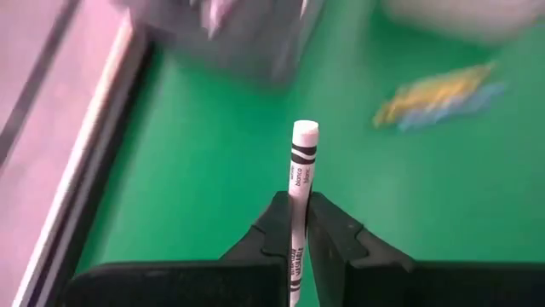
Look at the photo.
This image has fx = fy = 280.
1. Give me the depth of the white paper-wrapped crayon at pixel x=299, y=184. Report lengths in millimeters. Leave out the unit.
96
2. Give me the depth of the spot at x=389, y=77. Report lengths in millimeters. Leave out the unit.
230
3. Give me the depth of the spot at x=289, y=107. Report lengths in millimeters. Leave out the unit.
232
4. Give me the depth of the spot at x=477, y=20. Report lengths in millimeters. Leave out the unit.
226
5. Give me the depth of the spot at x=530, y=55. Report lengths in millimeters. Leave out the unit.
224
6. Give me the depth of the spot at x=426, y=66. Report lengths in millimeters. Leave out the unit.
229
